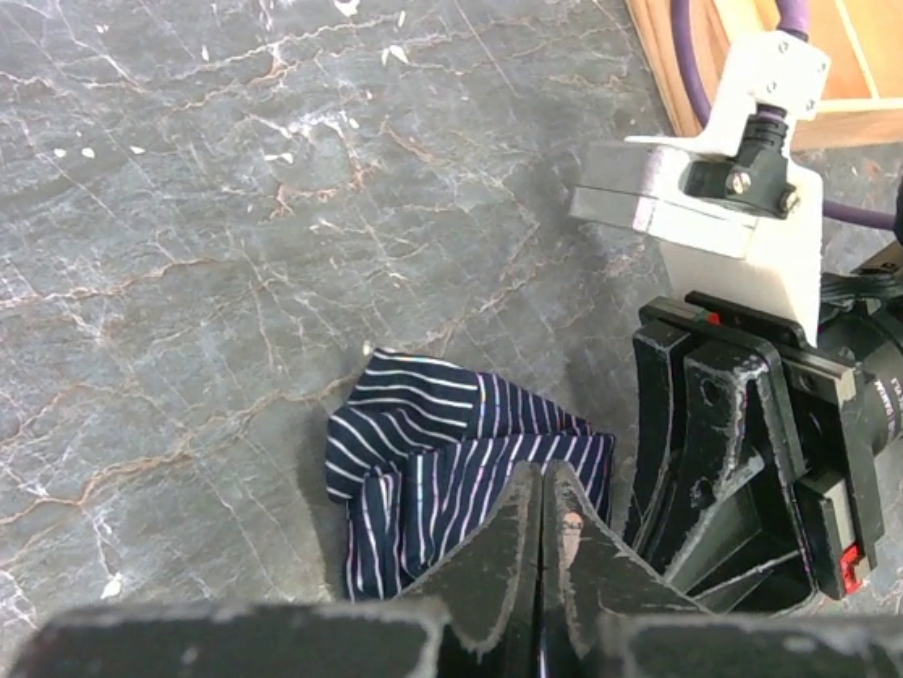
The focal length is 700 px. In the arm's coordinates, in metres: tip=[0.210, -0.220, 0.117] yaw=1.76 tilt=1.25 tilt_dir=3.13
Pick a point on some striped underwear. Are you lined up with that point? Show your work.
Striped underwear: pixel (424, 461)
Going straight down, the gripper lands at: (387, 526)
Gap right in the picture ≈ 0.012 m
Gap up in the picture ≈ 0.023 m
Picture right, in the arm's axes = (cos(yaw), sin(yaw)) = (cos(1.76), sin(1.76)) = (-0.188, 0.982)
Picture up, in the arm's axes = (-sin(yaw), cos(yaw)) = (-0.982, -0.188)
Move = gap right × picture right + gap up × picture up = 0.012 × (-0.188, 0.982) + 0.023 × (-0.982, -0.188) = (-0.025, 0.007) m
New position = tip + move = (0.210, -0.220) + (-0.025, 0.007) = (0.185, -0.213) m
Length of the move = √((-0.025)² + 0.007²) = 0.026 m
Lined up (within 0.02 m)? 0.026 ≥ 0.02, so no
